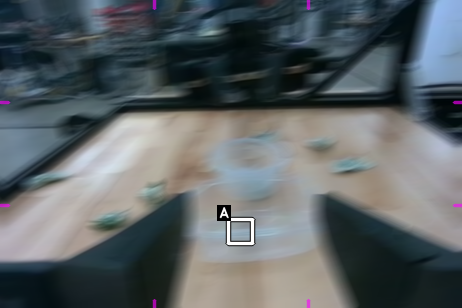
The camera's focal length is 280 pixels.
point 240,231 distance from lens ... 12 inches
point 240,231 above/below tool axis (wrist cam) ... down 5 inches
